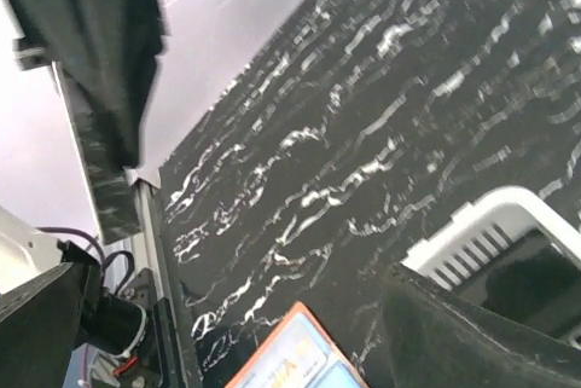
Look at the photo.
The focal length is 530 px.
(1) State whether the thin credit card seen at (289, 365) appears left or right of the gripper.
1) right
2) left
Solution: 1
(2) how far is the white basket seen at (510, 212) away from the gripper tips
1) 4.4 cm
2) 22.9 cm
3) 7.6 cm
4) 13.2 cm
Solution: 2
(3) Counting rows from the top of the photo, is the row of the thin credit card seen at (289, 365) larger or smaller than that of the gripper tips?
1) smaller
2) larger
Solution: 2
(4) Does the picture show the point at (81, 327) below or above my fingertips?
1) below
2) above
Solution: 1
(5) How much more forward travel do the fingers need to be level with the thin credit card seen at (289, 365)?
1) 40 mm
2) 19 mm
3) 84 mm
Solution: 3
